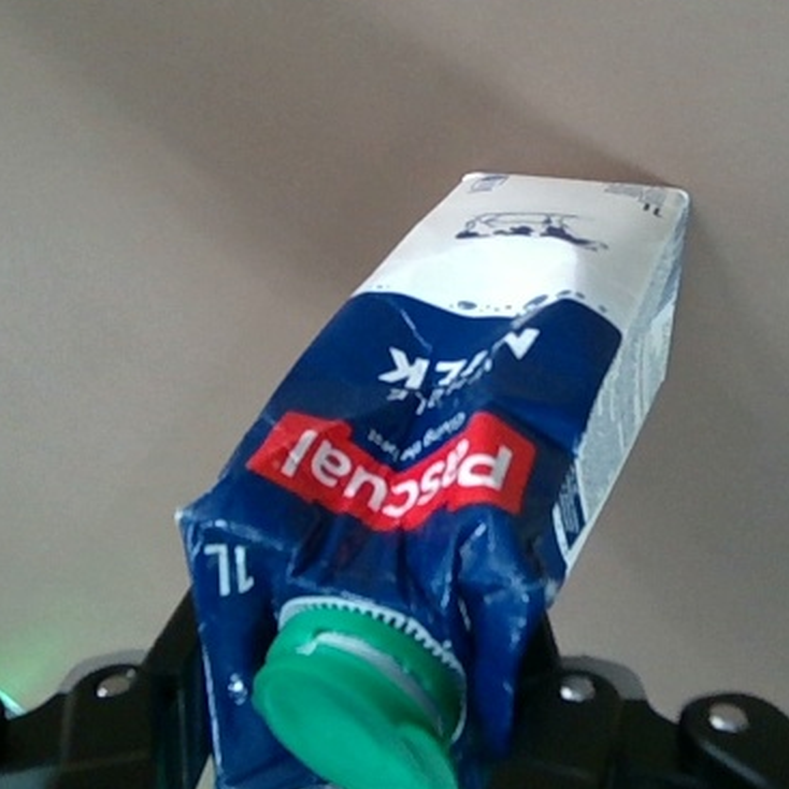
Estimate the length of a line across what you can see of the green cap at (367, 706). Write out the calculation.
Real span ~ 3.0 cm
Edge pixels: (267, 653), (449, 750)
Apparent span = sqrt((449 - 267)**2 + (750 - 653)**2) = 206 px
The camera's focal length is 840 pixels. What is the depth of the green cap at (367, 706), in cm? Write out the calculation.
Distance from the camera = focal length * real span / apparent span = 840 * 3.0 / 206 = 12.2 cm
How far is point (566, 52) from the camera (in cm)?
25.3
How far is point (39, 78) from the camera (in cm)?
32.3
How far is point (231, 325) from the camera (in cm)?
34.6
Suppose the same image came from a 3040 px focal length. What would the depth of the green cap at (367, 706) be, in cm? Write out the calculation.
Distance from the camera = focal length * real span / apparent span = 3040 * 3.0 / 206 = 44.3 cm
